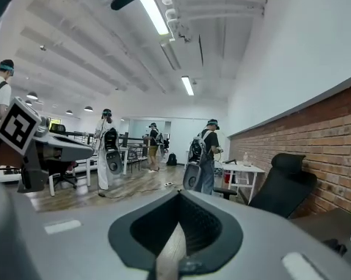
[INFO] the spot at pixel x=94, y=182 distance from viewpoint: 198cm
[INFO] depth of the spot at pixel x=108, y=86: 405cm
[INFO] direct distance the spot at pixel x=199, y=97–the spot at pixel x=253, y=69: 291cm
